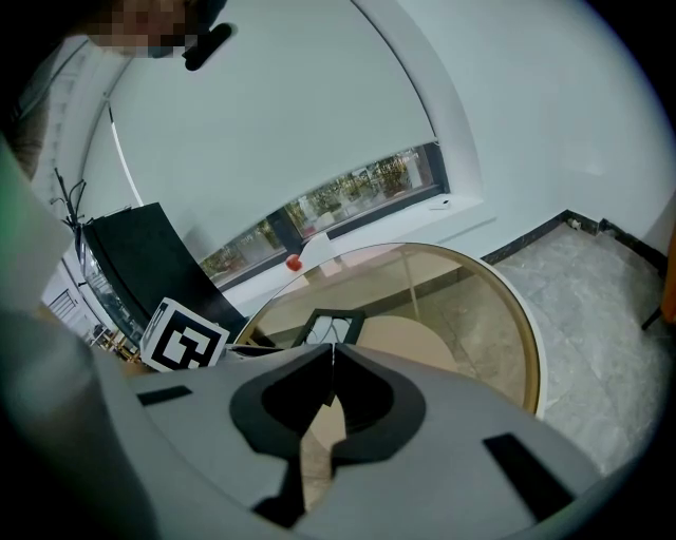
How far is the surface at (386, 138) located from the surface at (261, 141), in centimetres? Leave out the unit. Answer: 53.8
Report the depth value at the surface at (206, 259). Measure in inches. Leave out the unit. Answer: 35.4
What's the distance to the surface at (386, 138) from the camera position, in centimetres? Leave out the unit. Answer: 55.7
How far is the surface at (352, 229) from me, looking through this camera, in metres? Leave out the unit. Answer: 0.855
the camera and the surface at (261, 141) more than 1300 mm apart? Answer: No.
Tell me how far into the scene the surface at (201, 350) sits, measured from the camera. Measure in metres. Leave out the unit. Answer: 0.107
